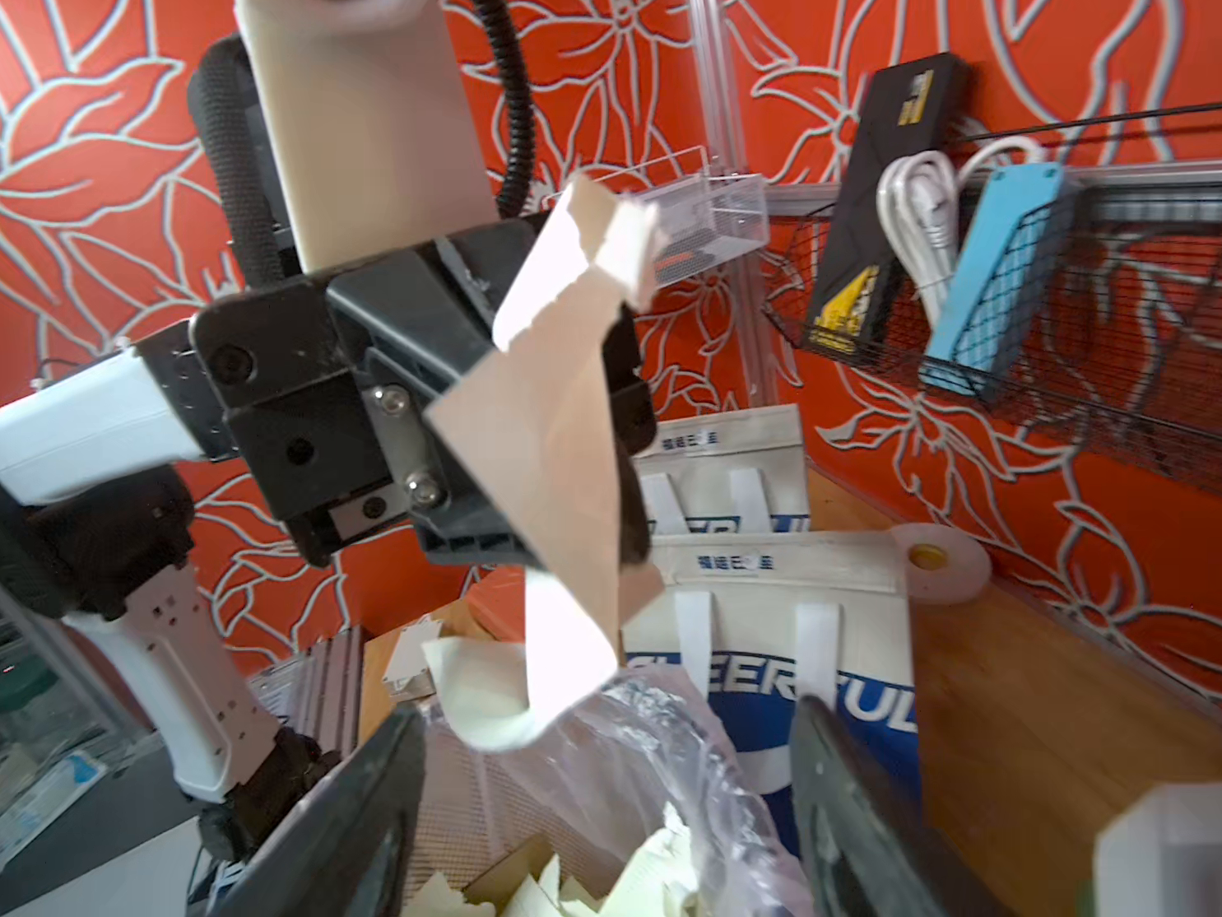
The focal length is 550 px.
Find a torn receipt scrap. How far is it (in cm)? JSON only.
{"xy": [602, 272], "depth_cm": 6.9}
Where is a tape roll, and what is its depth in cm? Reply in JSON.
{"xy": [942, 554], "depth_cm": 64.4}
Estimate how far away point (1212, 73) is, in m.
0.34
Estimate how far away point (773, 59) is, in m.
0.69
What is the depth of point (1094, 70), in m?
0.39
